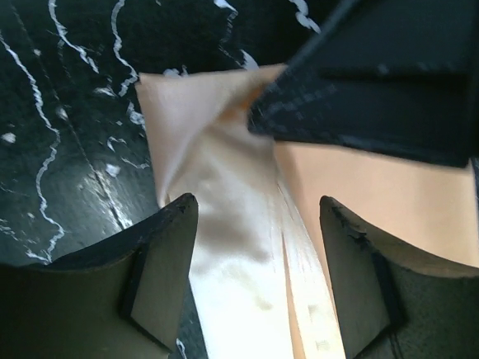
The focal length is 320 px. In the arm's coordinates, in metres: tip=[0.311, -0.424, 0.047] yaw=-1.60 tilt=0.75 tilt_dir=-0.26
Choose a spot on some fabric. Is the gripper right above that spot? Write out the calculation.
Fabric: pixel (262, 292)
Going straight down, the gripper lands at: (250, 192)
Error right in the picture ≈ 0.008 m
Error up in the picture ≈ -0.061 m
Picture right, in the arm's axes = (cos(yaw), sin(yaw)) = (cos(-1.60), sin(-1.60)) = (-0.029, -1.000)
Picture up, in the arm's axes = (-sin(yaw), cos(yaw)) = (1.000, -0.029)
Move = error right × picture right + error up × picture up = 0.008 × (-0.029, -1.000) + (-0.061) × (1.000, -0.029) = (-0.061, -0.006) m
Goal = tip + move = (0.311, -0.424) + (-0.061, -0.006) = (0.250, -0.430) m
Length of the move = √((-0.061)² + (-0.006)²) = 0.061 m
Lined up (within 0.02 m)? 0.061 ≥ 0.02, so no
